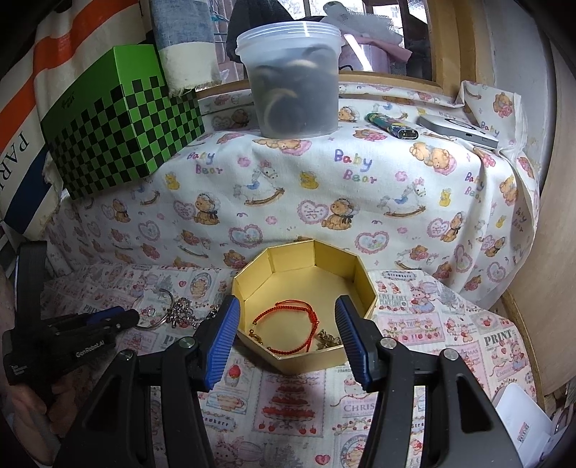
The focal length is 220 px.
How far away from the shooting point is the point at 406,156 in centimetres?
14.9

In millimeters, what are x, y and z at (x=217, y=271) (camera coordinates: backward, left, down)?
(-259, 86, 35)

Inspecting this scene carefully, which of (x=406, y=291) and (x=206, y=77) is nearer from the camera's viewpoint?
(x=206, y=77)

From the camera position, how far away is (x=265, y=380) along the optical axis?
15.6cm

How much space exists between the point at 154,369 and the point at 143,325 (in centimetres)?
18.8

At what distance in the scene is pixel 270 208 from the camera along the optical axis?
204 millimetres

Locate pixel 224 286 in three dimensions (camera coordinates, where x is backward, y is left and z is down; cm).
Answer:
(-23.9, 7.2, 4.9)

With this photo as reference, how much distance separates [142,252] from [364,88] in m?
0.365

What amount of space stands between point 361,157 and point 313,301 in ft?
0.456

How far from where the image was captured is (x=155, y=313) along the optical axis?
21.5 cm

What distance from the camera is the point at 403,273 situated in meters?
0.229

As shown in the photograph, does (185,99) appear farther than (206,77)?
Yes

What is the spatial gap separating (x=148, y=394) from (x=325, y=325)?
158 mm

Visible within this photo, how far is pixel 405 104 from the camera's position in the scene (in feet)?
0.676

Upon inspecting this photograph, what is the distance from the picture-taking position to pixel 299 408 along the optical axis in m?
0.135

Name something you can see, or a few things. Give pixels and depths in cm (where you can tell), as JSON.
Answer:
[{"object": "green checkered box", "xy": [118, 126], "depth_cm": 12.8}, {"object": "lighter", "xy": [392, 126], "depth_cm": 16.5}, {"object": "gold chain", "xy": [329, 338]}, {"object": "clear plastic tub", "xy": [292, 79]}, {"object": "red cord bracelet", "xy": [283, 319]}]

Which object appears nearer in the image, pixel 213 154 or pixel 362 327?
pixel 362 327

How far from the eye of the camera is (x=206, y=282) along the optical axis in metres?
0.248
